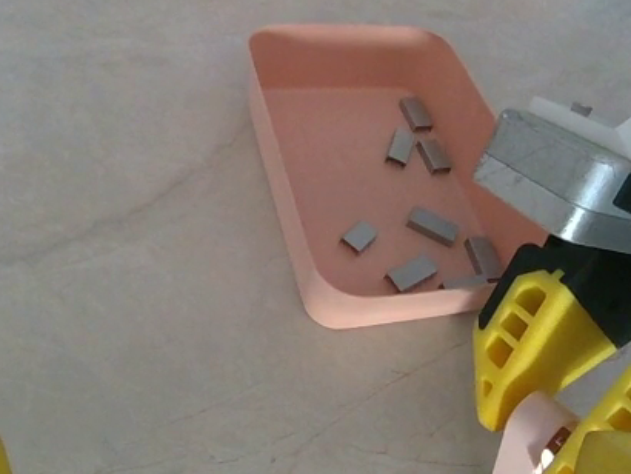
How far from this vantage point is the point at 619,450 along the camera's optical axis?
85 mm

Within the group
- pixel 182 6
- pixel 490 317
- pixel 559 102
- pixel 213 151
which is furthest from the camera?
pixel 559 102

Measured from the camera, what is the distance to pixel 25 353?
0.25 m

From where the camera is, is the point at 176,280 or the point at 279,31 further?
the point at 279,31

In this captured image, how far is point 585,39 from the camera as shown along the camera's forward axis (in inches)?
19.83

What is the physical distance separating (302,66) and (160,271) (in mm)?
160

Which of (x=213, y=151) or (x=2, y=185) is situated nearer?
(x=2, y=185)

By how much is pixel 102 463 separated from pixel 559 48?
445 millimetres

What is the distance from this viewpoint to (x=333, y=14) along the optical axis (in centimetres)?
44.0

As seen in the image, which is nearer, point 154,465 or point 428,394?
point 154,465

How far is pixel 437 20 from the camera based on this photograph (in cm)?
46.8

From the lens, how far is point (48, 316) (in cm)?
26.1

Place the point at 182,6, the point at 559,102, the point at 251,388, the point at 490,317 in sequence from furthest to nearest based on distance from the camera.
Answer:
the point at 559,102 > the point at 182,6 > the point at 251,388 > the point at 490,317

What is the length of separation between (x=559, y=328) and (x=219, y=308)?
0.481 feet

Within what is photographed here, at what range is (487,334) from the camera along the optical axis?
0.771ft

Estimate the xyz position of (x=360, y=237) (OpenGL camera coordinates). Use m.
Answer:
(0.024, 0.000, -0.320)

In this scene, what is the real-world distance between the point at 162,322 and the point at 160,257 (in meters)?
0.04

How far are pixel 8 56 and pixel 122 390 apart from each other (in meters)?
0.22

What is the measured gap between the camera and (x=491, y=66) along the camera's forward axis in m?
0.45

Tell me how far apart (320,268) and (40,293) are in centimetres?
13.3

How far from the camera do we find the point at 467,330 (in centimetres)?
31.0

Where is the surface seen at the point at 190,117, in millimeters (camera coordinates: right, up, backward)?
(-73, 69, -349)

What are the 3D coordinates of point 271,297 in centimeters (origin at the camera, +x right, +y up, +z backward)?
(-2.2, -3.0, -29.3)
